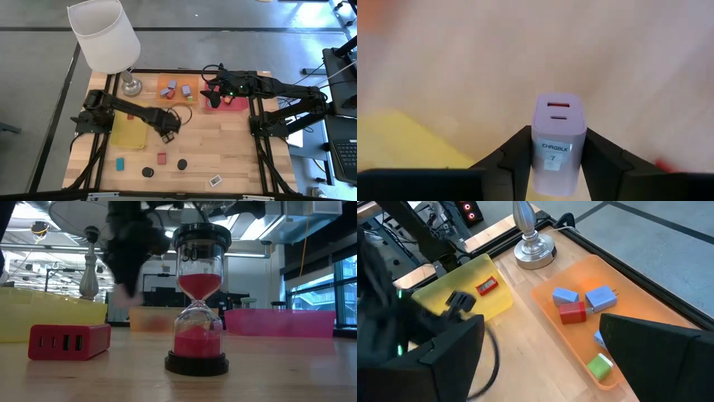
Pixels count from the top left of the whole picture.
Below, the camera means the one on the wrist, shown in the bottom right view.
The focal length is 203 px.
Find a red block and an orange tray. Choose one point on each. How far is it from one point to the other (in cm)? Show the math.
Red block: at (572, 312), depth ≈ 43.4 cm
Orange tray: at (632, 304), depth ≈ 44.2 cm
Difference in the image plane ≈ 13.5 cm
Depth difference = 44.2 − 43.4 = 0.8 cm
Straight-line distance = √(difference in the image plane² + depth difference²) = √(13.5² + 0.8²) = 13.5 cm
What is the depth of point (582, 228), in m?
2.021
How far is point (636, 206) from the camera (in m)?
2.007
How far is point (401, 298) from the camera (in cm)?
26.5
